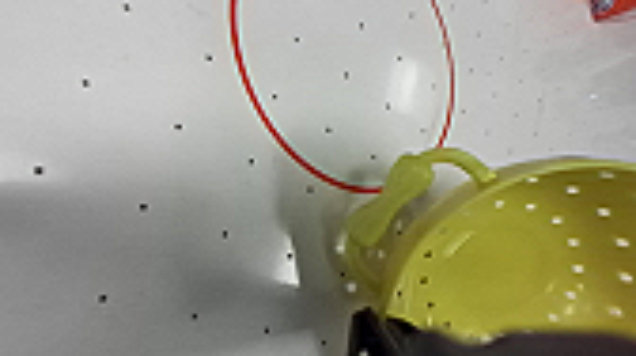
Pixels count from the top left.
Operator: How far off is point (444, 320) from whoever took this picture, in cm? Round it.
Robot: 18 cm.
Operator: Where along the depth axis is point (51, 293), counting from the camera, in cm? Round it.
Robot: 9 cm.
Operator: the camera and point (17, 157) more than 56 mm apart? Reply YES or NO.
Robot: YES.
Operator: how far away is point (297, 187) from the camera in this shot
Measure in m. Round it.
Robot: 0.13 m.
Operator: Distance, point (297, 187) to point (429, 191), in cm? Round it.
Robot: 10 cm.
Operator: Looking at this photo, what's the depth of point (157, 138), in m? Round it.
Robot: 0.11 m.
